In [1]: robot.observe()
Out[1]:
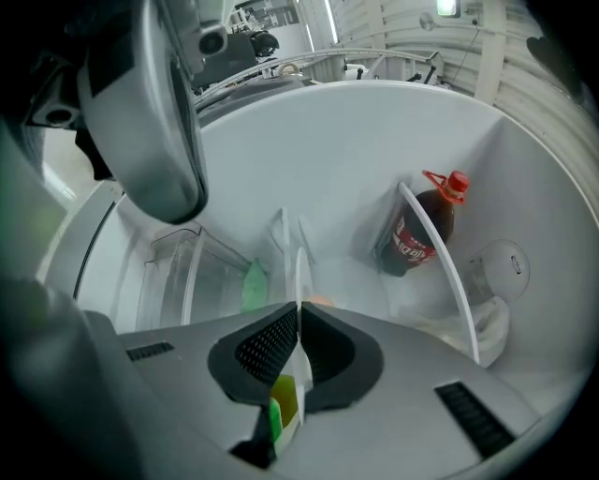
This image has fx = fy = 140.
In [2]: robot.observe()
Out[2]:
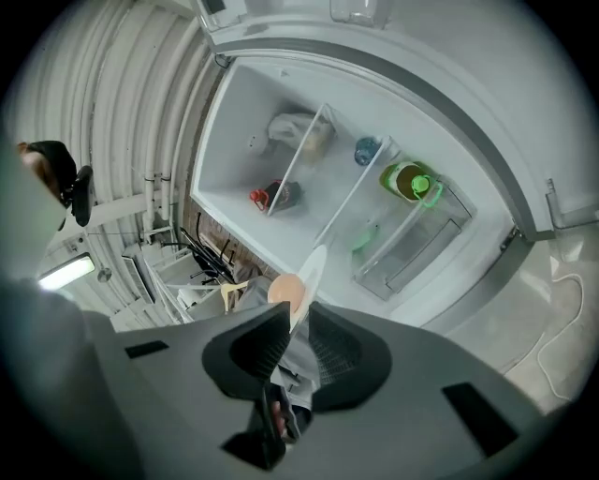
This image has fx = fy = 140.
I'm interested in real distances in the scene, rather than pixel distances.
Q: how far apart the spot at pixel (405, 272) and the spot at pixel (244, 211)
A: 0.537 m
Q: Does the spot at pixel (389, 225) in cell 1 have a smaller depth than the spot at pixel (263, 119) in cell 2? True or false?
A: true
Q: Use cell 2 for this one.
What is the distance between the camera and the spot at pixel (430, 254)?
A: 0.302 m
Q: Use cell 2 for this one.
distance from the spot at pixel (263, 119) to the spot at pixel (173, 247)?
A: 2.154 m
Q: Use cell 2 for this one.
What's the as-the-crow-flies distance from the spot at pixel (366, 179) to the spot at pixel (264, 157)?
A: 0.462 m
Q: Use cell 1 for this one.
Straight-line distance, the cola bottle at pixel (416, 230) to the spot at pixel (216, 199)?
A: 0.315 m
